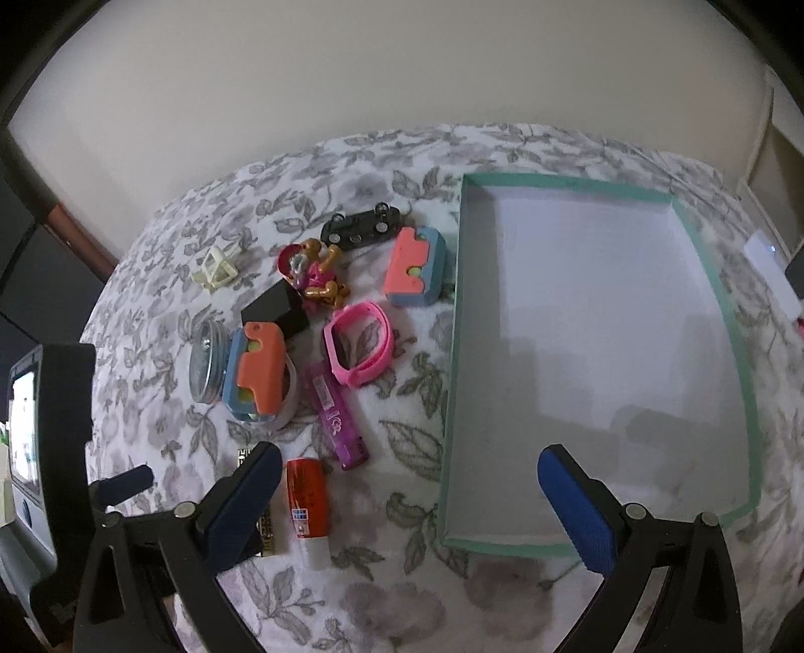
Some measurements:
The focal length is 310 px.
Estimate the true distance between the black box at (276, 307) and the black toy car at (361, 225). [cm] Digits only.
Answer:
10.4
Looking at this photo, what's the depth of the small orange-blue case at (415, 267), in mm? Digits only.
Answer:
226
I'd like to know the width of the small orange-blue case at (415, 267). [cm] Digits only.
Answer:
4.3
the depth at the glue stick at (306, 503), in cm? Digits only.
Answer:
16.6
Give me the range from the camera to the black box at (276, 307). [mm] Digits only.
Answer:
226
